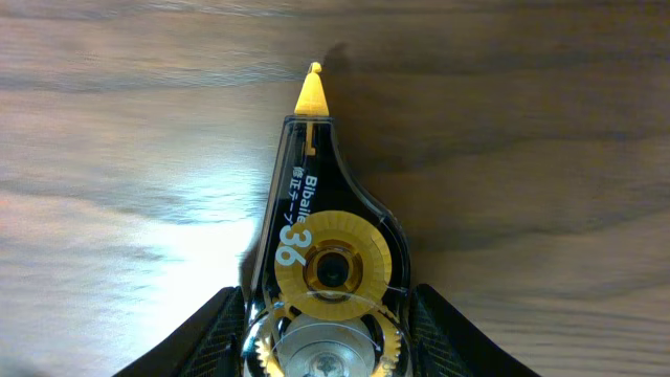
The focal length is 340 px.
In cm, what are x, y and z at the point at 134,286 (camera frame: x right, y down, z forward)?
(-6.1, 3.1, 10.4)

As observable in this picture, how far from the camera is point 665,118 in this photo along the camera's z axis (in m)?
0.082

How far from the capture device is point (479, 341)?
0.062 metres

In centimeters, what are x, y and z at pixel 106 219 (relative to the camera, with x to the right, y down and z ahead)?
(-6.6, 0.9, 9.9)

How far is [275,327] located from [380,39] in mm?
71

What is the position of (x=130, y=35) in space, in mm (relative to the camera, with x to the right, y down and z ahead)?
(-51, -38, 85)

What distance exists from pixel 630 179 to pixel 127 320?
150 millimetres

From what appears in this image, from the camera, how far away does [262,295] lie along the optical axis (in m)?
0.075

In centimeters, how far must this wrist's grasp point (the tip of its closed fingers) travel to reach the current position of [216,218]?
4.2

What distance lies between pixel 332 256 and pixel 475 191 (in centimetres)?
4.3

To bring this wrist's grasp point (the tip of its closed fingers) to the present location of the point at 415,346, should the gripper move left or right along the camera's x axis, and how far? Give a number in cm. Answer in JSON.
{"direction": "right", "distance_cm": 2.0}

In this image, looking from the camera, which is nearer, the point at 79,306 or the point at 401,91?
the point at 401,91

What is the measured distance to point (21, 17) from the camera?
0.086m

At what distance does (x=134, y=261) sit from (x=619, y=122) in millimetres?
137

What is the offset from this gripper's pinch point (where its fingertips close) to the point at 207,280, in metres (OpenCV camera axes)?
(-0.037, -0.007, 0.007)

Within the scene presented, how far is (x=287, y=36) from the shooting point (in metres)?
0.083

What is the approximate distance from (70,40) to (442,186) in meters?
0.103

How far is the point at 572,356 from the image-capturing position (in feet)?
0.330

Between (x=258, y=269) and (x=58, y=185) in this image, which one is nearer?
(x=258, y=269)

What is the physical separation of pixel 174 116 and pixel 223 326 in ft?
0.179

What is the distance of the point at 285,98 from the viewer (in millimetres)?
87

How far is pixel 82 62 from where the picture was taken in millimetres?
88

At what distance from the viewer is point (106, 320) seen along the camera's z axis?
0.356 feet
